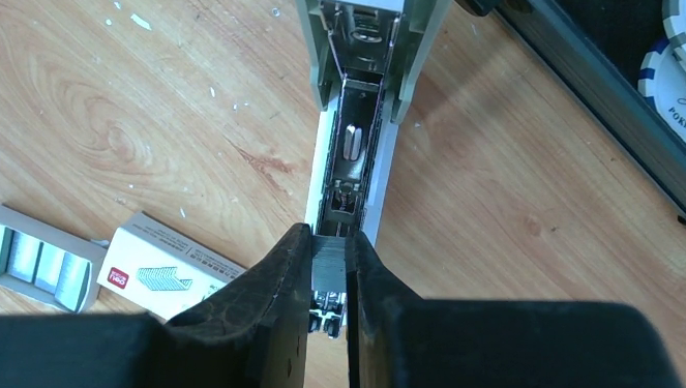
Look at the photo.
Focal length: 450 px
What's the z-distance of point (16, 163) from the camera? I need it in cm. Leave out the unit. 19.4
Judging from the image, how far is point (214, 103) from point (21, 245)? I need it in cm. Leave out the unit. 11.0
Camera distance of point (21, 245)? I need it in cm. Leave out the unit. 19.6
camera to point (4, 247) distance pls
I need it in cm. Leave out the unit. 19.4
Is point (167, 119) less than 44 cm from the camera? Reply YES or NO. YES.
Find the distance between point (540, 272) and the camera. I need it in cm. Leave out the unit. 18.7
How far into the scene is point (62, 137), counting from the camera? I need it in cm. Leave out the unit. 18.9
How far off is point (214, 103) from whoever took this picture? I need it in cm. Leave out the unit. 17.9
